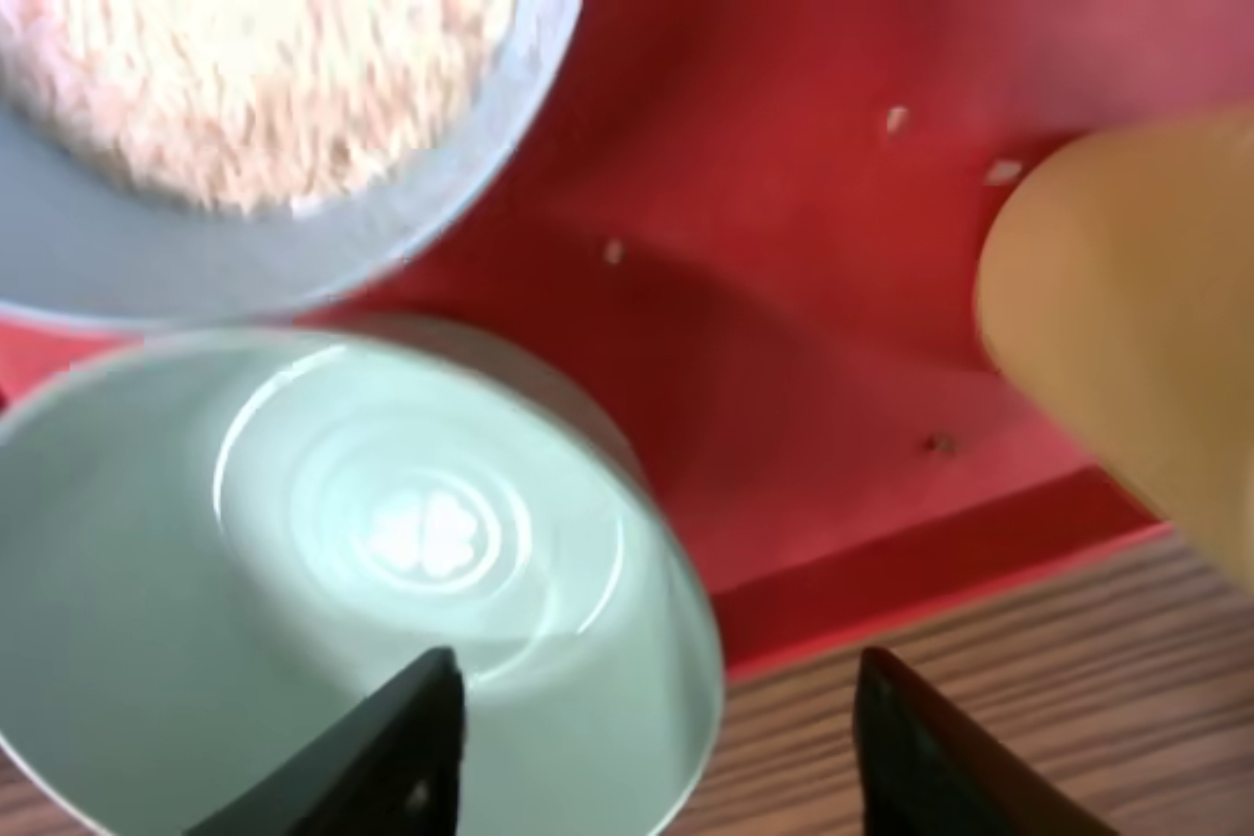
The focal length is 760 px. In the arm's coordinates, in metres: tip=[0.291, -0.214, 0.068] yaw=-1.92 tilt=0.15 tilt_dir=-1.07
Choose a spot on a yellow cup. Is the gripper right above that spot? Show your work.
Yellow cup: at (1222, 349)
Where the gripper would land: (627, 461)
Gap right in the picture: about 0.063 m
Gap up in the picture: about 0.044 m
Picture right, in the arm's axes = (cos(yaw), sin(yaw)) = (cos(-1.92), sin(-1.92)) = (-0.342, -0.940)
Picture up, in the arm's axes = (-sin(yaw), cos(yaw)) = (0.940, -0.342)
Move = gap right * picture right + gap up * picture up = 0.063 * (-0.342, -0.940) + 0.044 * (0.940, -0.342) = (0.020, -0.074) m
Goal = tip + move = (0.291, -0.214) + (0.020, -0.074) = (0.311, -0.288) m
Length of the move = sqrt(0.020^2 + (-0.074)^2) = 0.077 m
Lined up (within 0.02 m)? 0.077 >= 0.02, so no
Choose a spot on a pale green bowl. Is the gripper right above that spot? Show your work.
Pale green bowl: at (319, 558)
Where the gripper would land: (627, 461)
Gap right in the picture: about -0.068 m
Gap up in the picture: about -0.021 m
Picture right, in the arm's axes = (cos(yaw), sin(yaw)) = (cos(-1.92), sin(-1.92)) = (-0.342, -0.940)
Picture up, in the arm's axes = (-sin(yaw), cos(yaw)) = (0.940, -0.342)
Move = gap right * picture right + gap up * picture up = -0.068 * (-0.342, -0.940) + (-0.021) * (0.940, -0.342) = (0.004, 0.071) m
Goal = tip + move = (0.291, -0.214) + (0.004, 0.071) = (0.295, -0.143) m
Length of the move = sqrt(0.004^2 + 0.071^2) = 0.071 m
Lined up (within 0.02 m)? 0.071 >= 0.02, so no
